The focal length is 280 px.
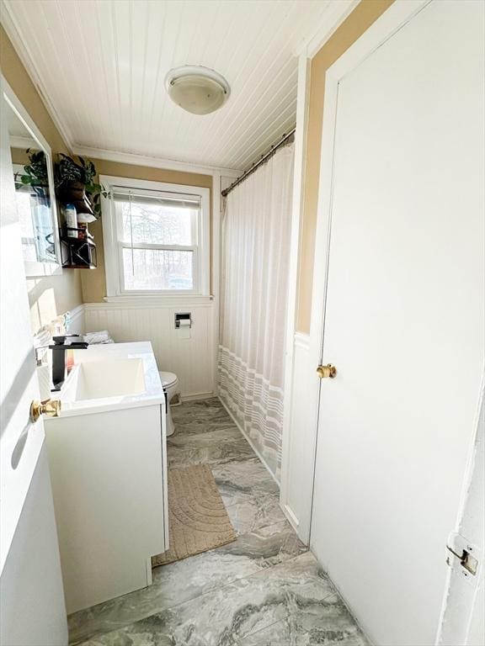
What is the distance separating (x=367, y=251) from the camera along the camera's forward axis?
39.0 inches

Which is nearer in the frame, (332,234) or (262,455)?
(332,234)

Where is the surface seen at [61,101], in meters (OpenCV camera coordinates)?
(-1.08, -1.33, 1.66)

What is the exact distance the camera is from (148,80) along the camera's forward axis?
1.45 metres

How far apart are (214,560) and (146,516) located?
18.7 inches

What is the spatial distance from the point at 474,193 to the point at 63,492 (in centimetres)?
159

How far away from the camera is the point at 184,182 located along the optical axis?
2.63 meters

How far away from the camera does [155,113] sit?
175 centimetres

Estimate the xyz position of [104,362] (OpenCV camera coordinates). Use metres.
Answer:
(-0.81, 0.23, 1.62)

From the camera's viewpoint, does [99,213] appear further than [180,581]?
Yes

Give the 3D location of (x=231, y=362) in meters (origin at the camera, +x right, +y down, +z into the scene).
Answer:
(-0.11, 0.39, 2.69)

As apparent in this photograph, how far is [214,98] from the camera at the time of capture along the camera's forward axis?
4.91ft

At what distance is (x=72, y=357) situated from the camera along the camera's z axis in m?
1.51

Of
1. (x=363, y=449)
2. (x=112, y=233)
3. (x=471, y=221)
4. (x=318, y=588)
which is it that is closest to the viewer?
(x=471, y=221)

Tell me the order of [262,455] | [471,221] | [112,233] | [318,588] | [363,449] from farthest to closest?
[112,233], [262,455], [318,588], [363,449], [471,221]

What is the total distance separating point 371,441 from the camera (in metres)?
1.00

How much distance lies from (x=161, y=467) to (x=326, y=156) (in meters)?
1.47

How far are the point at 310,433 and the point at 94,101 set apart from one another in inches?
88.3

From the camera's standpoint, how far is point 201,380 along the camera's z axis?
9.99 ft

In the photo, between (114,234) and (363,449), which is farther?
(114,234)

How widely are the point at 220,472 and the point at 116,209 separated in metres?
2.36

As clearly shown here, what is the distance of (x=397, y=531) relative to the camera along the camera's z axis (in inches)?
35.8

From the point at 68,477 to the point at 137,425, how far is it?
0.29 meters
